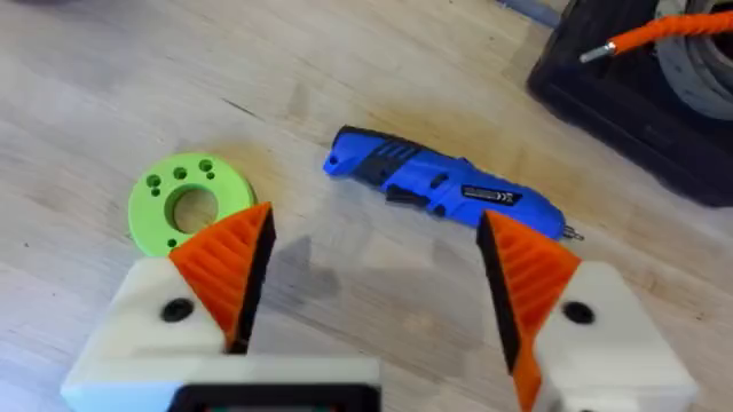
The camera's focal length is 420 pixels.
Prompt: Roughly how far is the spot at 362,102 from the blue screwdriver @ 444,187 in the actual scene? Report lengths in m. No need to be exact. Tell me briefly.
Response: Best guess: 0.11 m.

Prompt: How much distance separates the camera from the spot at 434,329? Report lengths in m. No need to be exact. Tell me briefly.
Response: I'd estimate 0.35 m.

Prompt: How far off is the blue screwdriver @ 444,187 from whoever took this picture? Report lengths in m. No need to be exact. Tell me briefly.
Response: It's 0.33 m away.

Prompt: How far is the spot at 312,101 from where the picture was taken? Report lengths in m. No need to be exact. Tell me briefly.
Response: 0.37 m, roughly.

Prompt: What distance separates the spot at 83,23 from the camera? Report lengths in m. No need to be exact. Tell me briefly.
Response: Maybe 0.35 m.

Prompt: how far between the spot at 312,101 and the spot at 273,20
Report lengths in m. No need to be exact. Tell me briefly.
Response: Somewhere around 0.09 m.

